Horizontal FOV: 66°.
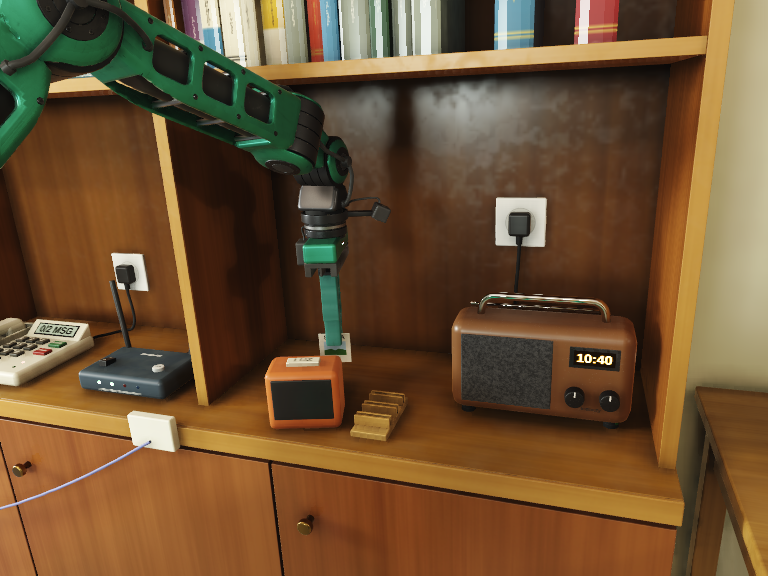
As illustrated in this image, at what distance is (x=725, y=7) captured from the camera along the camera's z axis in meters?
0.594

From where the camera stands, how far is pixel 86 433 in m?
0.992

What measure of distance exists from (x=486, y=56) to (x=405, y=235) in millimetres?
443

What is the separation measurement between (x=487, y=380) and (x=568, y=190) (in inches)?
13.62

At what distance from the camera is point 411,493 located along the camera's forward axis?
820 mm

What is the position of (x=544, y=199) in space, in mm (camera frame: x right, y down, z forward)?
(266, -147, 977)

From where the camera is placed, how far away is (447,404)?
945 mm

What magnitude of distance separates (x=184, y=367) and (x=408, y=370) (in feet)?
1.303

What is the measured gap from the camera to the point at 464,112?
98.2 cm

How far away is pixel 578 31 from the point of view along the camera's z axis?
66.4 cm

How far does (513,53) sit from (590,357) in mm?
416

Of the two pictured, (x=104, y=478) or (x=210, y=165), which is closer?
(x=210, y=165)

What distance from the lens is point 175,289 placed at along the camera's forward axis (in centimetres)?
128.5

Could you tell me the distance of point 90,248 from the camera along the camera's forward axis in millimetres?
1324

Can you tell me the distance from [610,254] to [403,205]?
364 millimetres

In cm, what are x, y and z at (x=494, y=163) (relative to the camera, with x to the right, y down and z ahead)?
(18.6, -21.0, 99.3)

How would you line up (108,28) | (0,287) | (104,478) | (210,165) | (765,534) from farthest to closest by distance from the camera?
(0,287) → (104,478) → (210,165) → (765,534) → (108,28)

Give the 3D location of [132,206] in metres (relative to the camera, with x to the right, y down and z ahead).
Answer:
(-0.534, -0.173, 1.252)

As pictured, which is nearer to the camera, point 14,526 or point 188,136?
point 188,136

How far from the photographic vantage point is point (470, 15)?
93.4 centimetres

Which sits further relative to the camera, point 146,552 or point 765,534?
point 146,552

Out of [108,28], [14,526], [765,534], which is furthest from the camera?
[14,526]
